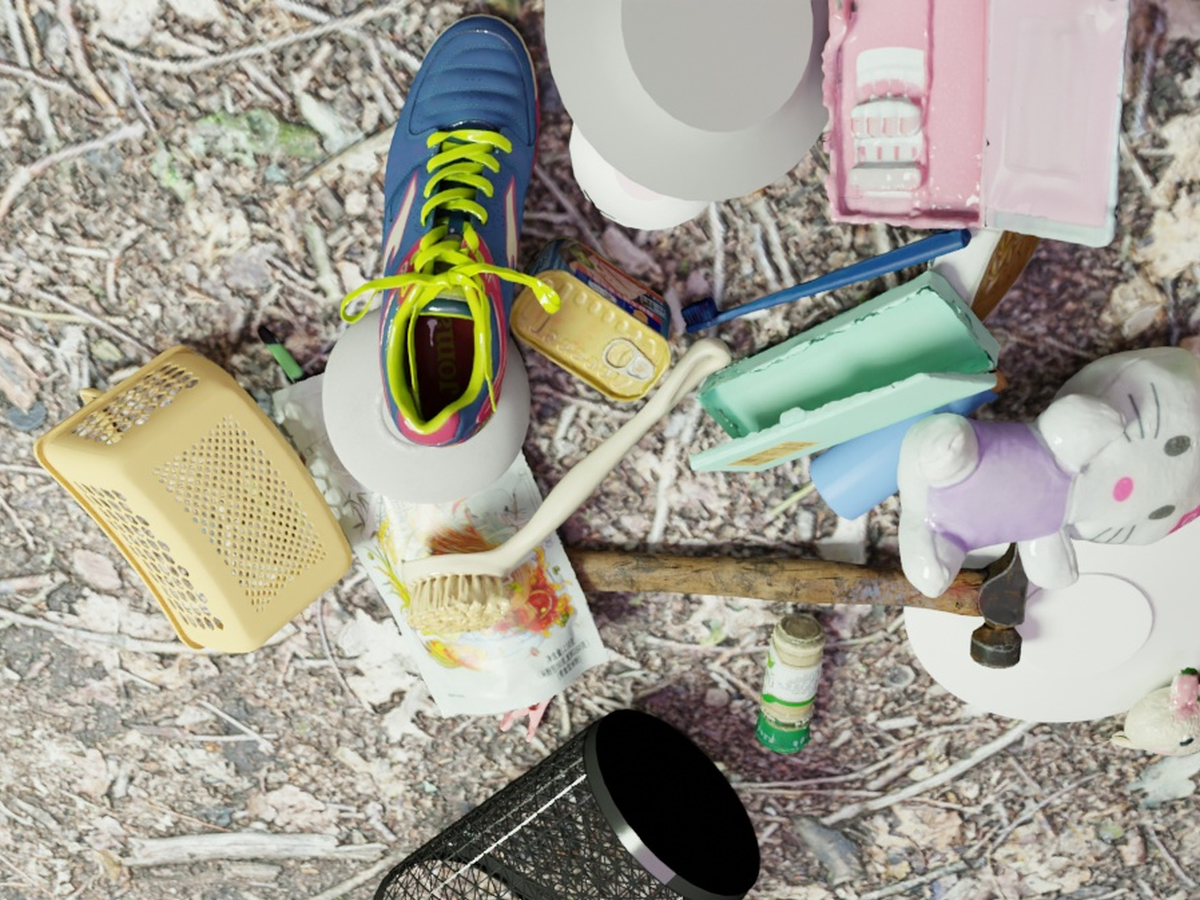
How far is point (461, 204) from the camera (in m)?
0.631
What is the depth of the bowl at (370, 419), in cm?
77.0
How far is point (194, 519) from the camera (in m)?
0.766
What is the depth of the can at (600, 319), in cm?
75.3
